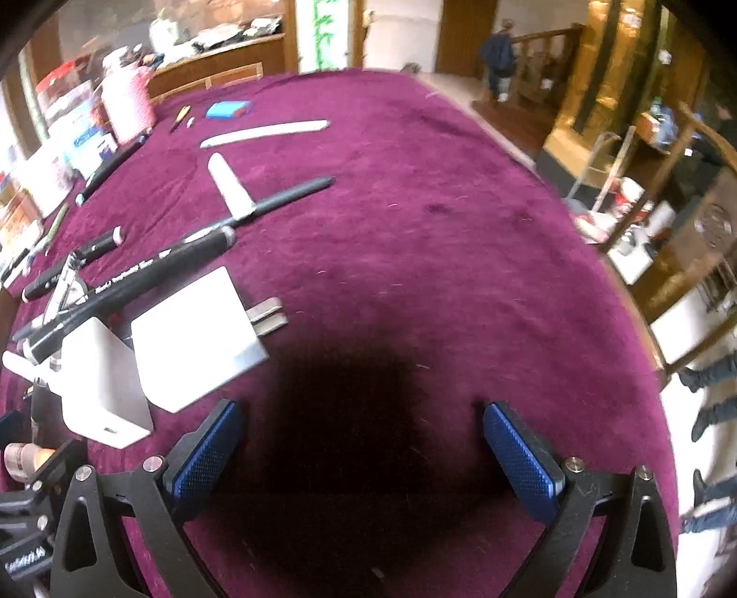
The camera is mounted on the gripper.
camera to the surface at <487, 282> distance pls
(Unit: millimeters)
The depth is 159 millimeters.
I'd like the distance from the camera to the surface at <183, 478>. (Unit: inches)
Roughly 2 inches from the viewpoint.
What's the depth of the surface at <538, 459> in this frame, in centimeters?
It's about 7 centimeters away.
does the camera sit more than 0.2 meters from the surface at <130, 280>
No.
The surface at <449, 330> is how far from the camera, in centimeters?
Its depth is about 14 centimeters.
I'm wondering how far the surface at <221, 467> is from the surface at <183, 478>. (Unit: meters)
I'd say 0.03 meters.
